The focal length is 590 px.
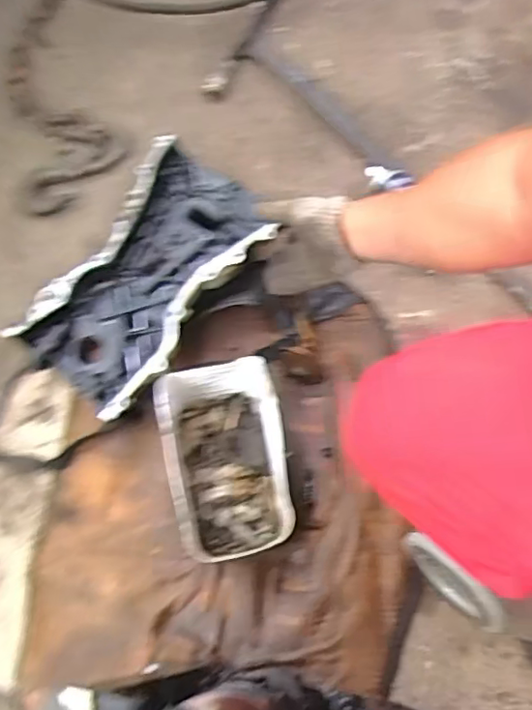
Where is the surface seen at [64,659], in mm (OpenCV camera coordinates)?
(-223, 336, 640)

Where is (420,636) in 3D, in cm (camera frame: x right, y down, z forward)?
(17.3, 31.7, 66.2)

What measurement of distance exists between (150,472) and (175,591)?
14.6 centimetres

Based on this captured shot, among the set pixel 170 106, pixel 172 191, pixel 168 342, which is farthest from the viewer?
pixel 170 106

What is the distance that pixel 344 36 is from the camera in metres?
1.03

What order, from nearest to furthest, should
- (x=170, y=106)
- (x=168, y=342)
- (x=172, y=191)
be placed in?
1. (x=168, y=342)
2. (x=172, y=191)
3. (x=170, y=106)

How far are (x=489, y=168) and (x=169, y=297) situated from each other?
45.2 cm

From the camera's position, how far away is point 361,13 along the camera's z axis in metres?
1.05

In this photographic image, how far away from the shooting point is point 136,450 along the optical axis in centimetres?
74.2

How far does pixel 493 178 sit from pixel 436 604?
475 mm

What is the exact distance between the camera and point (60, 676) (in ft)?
2.08

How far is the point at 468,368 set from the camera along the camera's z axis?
434 millimetres

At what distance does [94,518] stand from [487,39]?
98.3 cm

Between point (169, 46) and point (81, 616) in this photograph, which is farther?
point (169, 46)

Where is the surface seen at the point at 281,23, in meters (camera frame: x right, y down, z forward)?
(0.027, -0.574, 1.049)

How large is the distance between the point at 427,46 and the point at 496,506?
88.8 centimetres

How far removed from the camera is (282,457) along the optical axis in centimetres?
64.4

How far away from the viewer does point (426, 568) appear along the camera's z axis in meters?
0.66

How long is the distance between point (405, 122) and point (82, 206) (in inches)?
20.57

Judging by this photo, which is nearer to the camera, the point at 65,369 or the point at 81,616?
the point at 81,616

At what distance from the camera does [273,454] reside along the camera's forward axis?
649 millimetres

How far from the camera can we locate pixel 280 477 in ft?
2.09

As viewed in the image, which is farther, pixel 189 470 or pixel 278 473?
pixel 189 470
